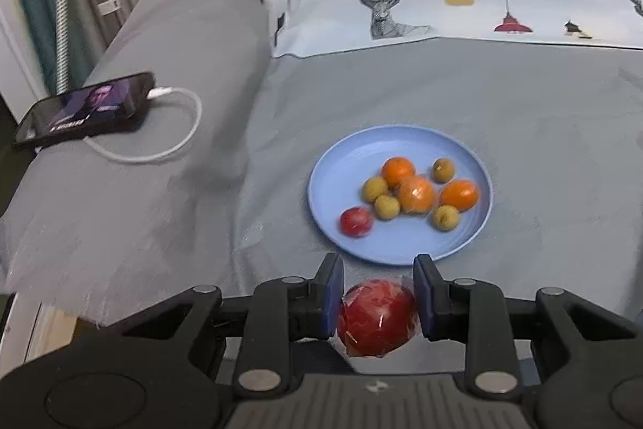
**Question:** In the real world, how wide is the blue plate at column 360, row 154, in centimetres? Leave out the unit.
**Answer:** 19.9

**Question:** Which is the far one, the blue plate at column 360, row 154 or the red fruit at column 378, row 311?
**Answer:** blue plate

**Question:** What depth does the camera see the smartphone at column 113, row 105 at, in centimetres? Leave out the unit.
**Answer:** 30.2

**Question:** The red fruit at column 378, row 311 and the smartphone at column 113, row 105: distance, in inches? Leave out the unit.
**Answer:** 12.4

